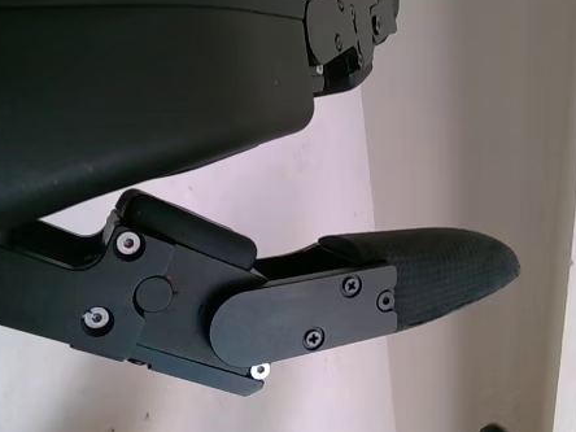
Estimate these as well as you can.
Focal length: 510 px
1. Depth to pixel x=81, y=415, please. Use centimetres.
Around 16.0 centimetres.
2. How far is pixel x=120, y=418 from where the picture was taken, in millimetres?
Around 176 millimetres.
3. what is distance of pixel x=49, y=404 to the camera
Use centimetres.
Around 14.9 centimetres.
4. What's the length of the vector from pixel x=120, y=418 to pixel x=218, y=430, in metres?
Around 0.071 metres.
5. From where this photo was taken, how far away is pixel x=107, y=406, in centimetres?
Around 17.0 centimetres.
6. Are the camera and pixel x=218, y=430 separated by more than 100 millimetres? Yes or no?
Yes.
